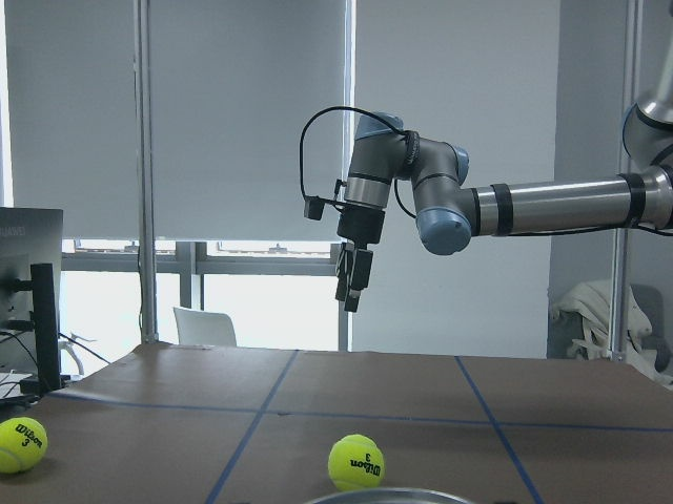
Is it the spot at [536, 91] or the spot at [589, 427] that's closer to the camera?
(A) the spot at [589, 427] (B) the spot at [536, 91]
A
Let me check the distance from the spot at [312, 79] to the spot at [261, 93].
(A) 0.47 m (B) 0.26 m (C) 0.14 m (D) 0.85 m
B
What distance is the spot at [270, 116] from the camera at?
(A) 6.86 m (B) 11.64 m (C) 4.05 m (D) 2.39 m
D
How far is it from the spot at [299, 54] over to the spot at [270, 116]?
(A) 0.15 m (B) 0.32 m (C) 0.69 m (D) 1.49 m
B
What's the depth of the spot at [261, 93] in this frame?
(A) 2.38 m (B) 1.22 m (C) 4.62 m
A
Any idea how far the spot at [536, 91] is from the spot at [589, 427]?
(A) 1.88 m (B) 0.96 m
A
